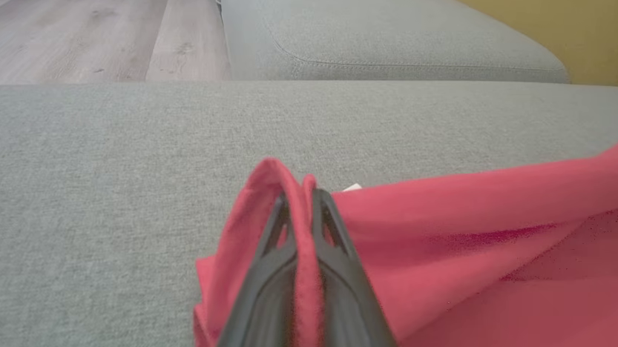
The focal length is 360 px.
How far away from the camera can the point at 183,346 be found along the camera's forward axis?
0.128 metres

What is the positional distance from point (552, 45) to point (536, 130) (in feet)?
1.905

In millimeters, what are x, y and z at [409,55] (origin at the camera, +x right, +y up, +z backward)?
(152, 178, -552)

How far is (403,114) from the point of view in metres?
0.292

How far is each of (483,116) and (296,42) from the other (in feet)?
1.078

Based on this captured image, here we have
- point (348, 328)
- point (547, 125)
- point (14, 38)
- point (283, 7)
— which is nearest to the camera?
point (348, 328)

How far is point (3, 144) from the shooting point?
0.210 m

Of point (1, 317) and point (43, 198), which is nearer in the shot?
point (1, 317)

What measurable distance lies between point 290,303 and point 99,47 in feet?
5.054

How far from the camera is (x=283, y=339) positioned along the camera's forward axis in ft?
0.215

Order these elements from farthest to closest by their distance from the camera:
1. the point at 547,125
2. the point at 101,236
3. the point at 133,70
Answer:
the point at 133,70
the point at 547,125
the point at 101,236

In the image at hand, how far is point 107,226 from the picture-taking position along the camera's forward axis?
0.544 ft

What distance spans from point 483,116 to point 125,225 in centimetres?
27.8

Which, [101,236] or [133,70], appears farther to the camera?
[133,70]

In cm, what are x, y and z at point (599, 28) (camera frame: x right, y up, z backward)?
(52.1, 26.0, -63.9)

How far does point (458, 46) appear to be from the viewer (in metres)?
0.592

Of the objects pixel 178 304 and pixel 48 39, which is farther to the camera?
pixel 48 39

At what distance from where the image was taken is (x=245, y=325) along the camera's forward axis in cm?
6.5

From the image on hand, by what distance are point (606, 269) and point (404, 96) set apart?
0.206m

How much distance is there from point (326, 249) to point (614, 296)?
165 mm

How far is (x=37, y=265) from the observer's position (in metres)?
0.146

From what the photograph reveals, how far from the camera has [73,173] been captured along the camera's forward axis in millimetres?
193

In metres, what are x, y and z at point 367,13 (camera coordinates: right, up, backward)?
(0.104, 0.283, -0.643)
